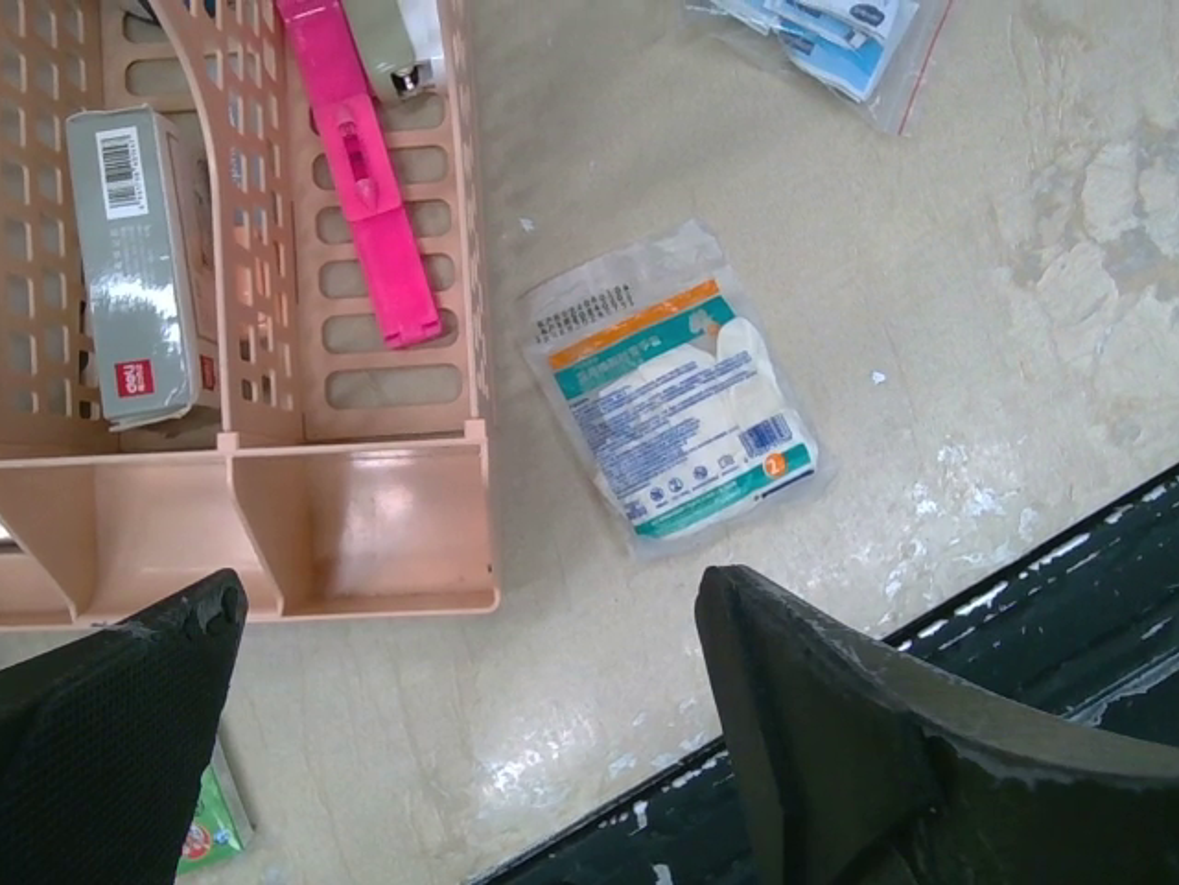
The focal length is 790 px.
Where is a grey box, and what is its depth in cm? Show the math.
Pixel: (139, 174)
Edges: (131, 109), (167, 418)
Size in pixels = sqrt((167 - 131)^2 + (418 - 109)^2) = 311 px
Physical size: about 11.3 cm
Distance from the camera = focal length * physical size / size in pixels = 790 * 11.3 / 311 = 28.7 cm
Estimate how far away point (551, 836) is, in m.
0.335
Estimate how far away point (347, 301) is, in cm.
33.7
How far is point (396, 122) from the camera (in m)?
0.340
